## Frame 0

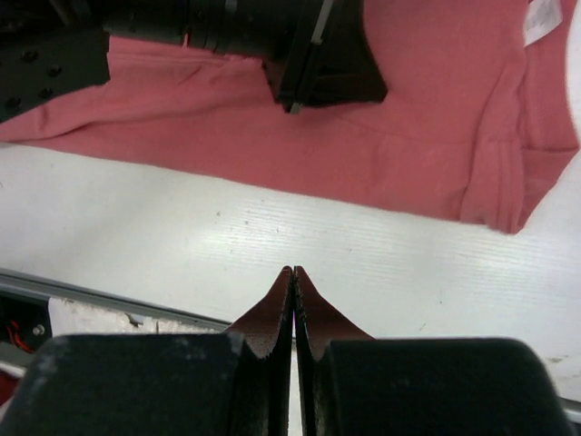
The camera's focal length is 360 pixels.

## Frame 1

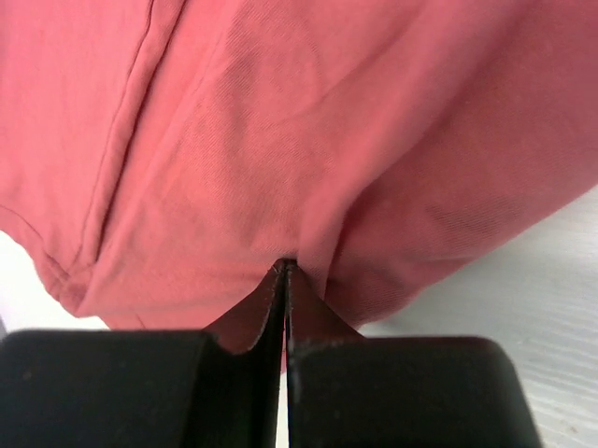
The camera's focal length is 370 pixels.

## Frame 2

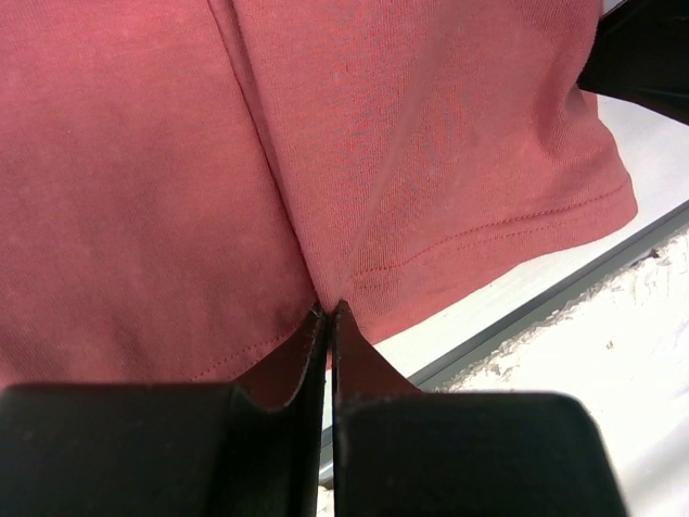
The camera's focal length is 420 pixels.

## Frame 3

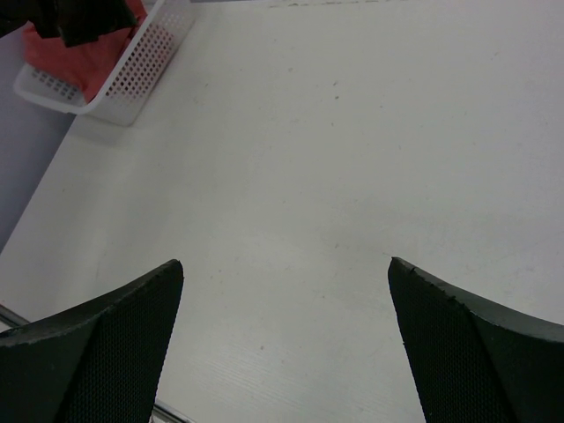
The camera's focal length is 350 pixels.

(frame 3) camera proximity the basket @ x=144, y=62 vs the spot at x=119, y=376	spot at x=119, y=376
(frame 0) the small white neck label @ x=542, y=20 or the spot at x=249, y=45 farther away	small white neck label @ x=542, y=20
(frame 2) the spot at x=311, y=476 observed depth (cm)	7.5
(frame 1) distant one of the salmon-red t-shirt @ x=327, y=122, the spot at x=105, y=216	spot at x=105, y=216
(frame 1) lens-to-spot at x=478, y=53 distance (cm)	9.1
